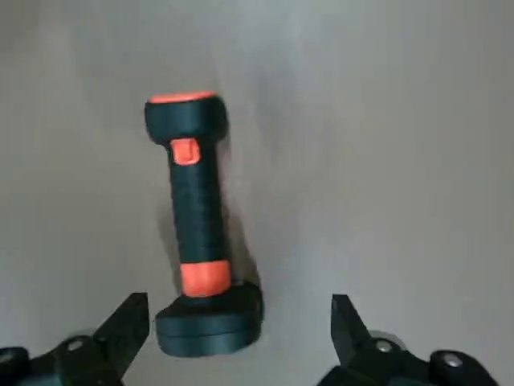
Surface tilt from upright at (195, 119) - 69°
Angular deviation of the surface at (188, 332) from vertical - 77°
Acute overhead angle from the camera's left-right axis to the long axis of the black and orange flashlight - 83°
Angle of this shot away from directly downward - 11°
